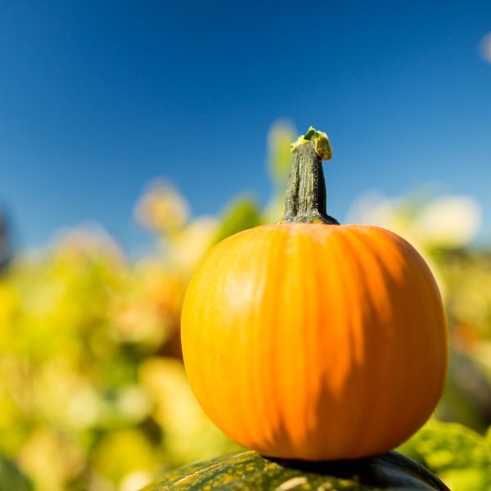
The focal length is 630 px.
- What does the pumpkin stem at (308, 181) measure across in millimetres? Answer in a sentence.
- It measures about 20mm.
- Before I do anything, I need to know how wide the orange pumpkin at (314, 330) is. In millimetres, please. Tell me briefly.
- About 131mm across.
- Can you estimate how long the pumpkin stem at (308, 181) is in millimetres? Answer in a sentence.
- I'd say 56mm.
- From the camera, how far is the orange pumpkin at (314, 330) in millimetres? Tell me briefly.
- 305mm or so.
